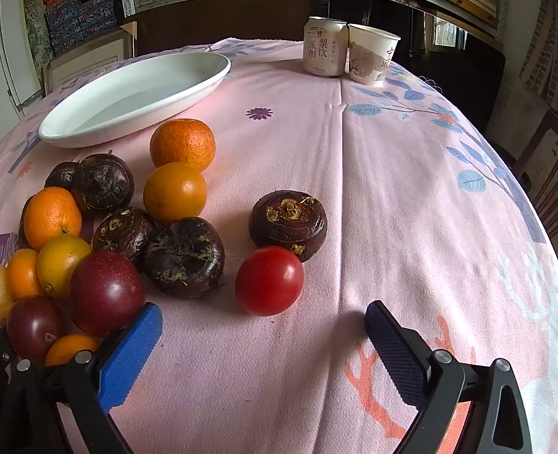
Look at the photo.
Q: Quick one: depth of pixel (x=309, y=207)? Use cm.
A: about 12.8 cm
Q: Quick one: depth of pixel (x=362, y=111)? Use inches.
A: about 9.2 in
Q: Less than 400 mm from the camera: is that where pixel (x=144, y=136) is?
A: yes
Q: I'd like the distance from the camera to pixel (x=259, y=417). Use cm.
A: about 8.1 cm
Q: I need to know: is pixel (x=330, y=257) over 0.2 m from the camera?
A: no
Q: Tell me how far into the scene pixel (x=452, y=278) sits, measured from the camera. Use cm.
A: about 12.2 cm
